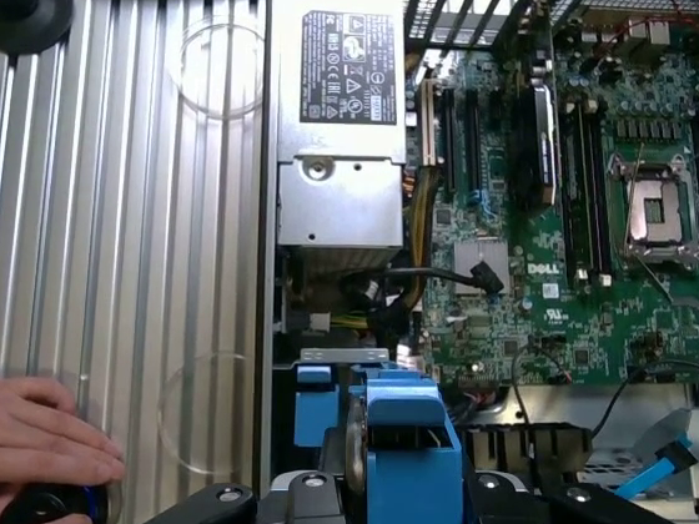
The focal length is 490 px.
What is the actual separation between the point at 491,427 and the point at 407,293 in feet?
0.343

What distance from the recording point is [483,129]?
417 mm

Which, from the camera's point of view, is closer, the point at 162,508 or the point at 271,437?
the point at 271,437

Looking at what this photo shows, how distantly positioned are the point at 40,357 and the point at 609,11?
0.549 meters

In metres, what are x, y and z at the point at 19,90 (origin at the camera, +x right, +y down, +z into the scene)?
(-0.287, -0.149, 0.423)

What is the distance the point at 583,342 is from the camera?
397mm

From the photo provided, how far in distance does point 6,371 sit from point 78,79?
253 millimetres

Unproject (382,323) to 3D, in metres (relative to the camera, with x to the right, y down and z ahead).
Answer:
(0.022, 0.040, 0.321)

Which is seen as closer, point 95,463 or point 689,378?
point 95,463

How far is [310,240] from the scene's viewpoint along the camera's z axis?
0.245m

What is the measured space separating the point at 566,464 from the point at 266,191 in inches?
9.81

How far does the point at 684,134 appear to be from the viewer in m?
0.430

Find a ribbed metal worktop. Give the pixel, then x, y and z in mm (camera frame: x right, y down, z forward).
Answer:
[117, 266], at (-192, 4, 407)

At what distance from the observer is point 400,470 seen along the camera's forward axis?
3.79 inches

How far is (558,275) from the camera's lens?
403 millimetres

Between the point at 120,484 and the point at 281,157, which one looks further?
the point at 120,484

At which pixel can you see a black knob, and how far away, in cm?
[49,518], 32.5 cm

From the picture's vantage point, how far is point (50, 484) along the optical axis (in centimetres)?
33.6

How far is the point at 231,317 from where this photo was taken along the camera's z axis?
0.406m
